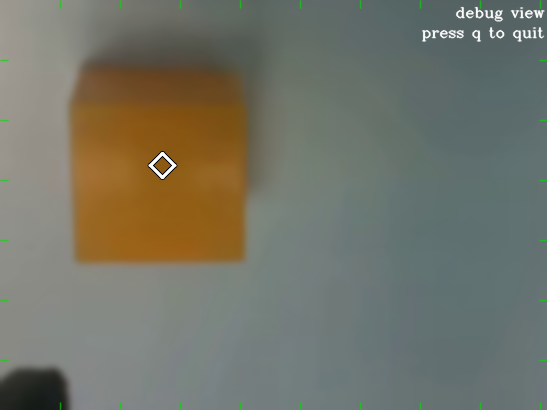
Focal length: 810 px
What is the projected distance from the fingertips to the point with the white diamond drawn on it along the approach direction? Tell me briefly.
Around 10.8cm to go.
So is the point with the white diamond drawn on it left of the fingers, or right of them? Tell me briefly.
Left, as far as I can tell.
